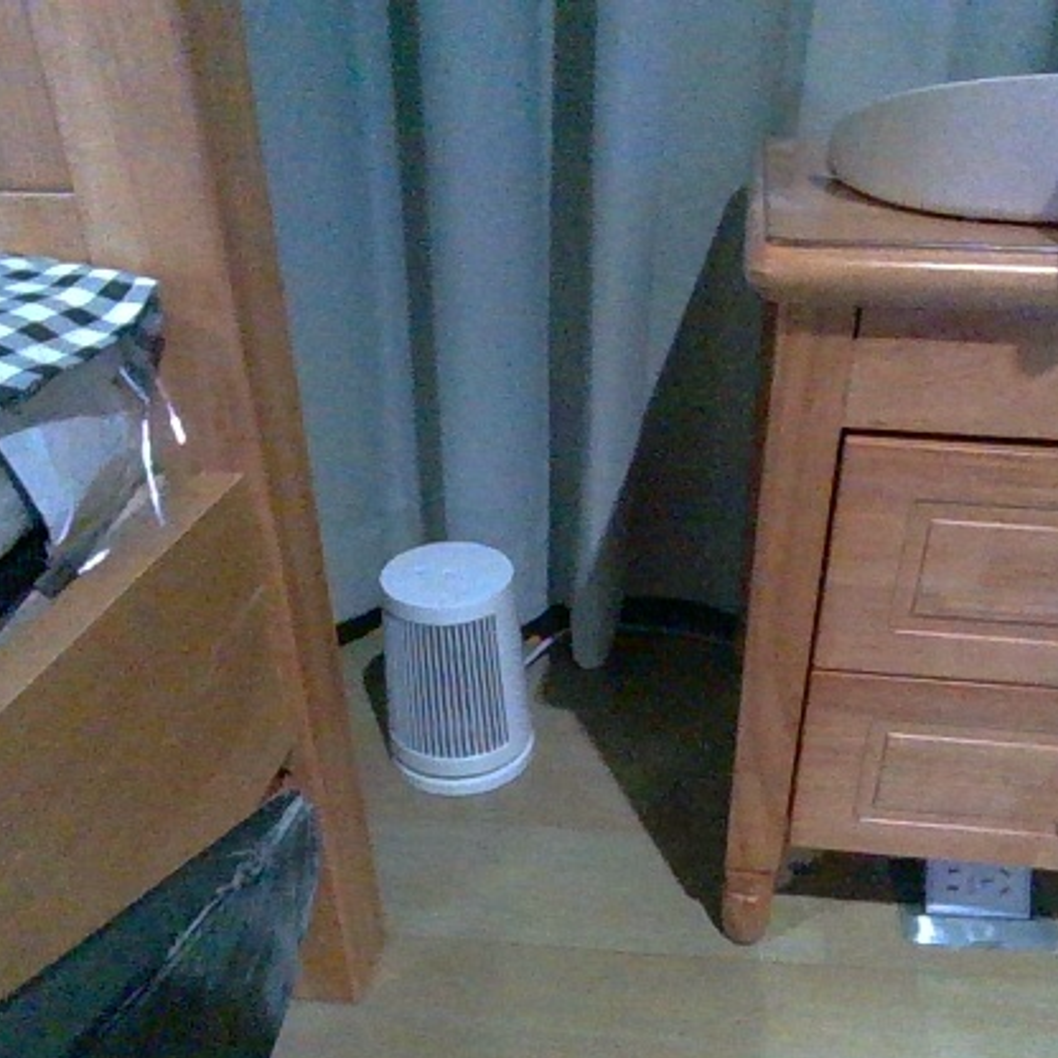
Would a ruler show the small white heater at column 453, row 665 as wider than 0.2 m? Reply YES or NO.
NO

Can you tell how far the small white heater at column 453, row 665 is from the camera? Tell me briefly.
The small white heater at column 453, row 665 appears at a camera distance of 33.8 in.

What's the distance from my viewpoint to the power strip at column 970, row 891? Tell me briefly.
The power strip at column 970, row 891 sits 31.4 in from the camera.

